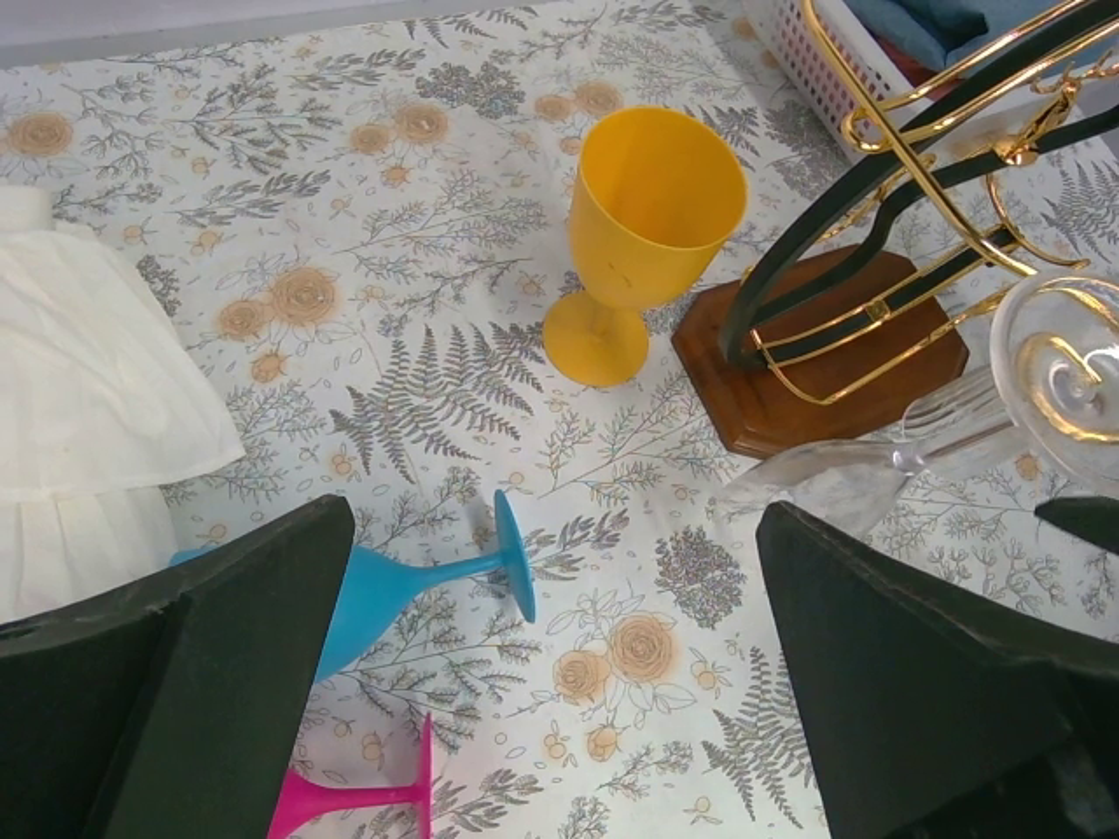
> Which is it in the photo: is the yellow goblet at (x=658, y=201) to the left or to the right of the white cloth at (x=111, y=415)?
right
> To get the white cloth at (x=111, y=415) to the yellow goblet at (x=658, y=201), which way does it have to go in the frame: down or up?
up
> Does the yellow goblet at (x=658, y=201) measure over 0.2 m across?
Nope
